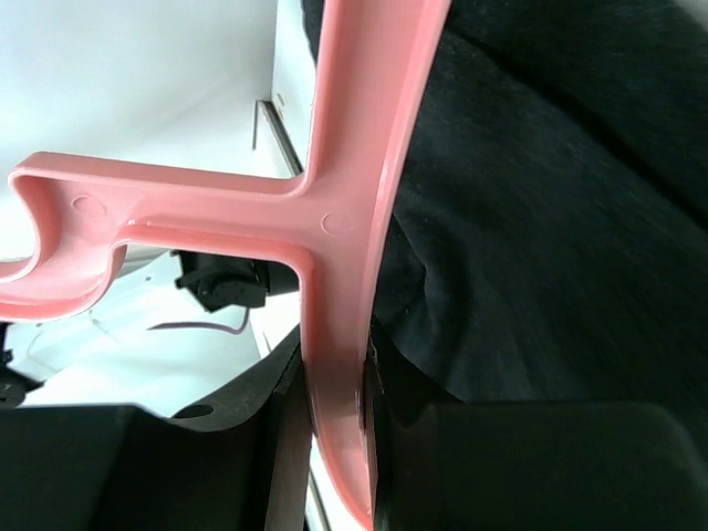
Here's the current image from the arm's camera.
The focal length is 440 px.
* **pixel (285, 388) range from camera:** 3.4 inches.
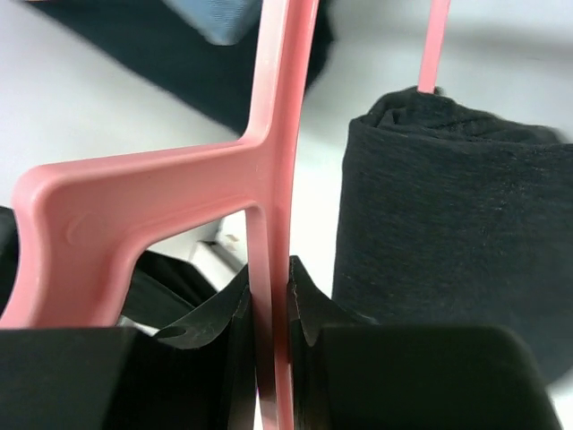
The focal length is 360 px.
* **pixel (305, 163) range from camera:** 22.4 inches.
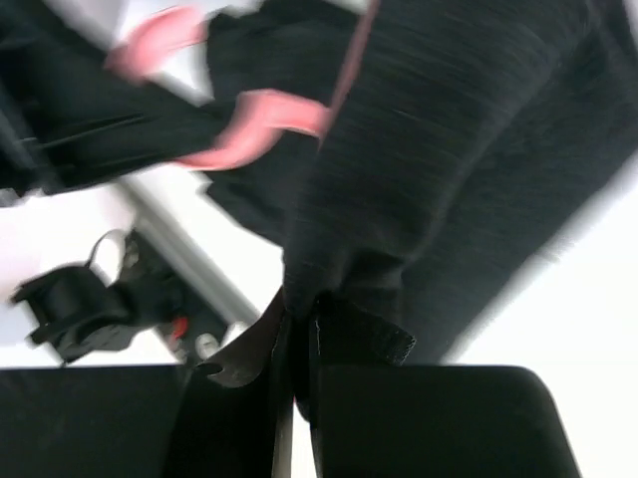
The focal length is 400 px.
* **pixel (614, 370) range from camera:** 9.1 inches.
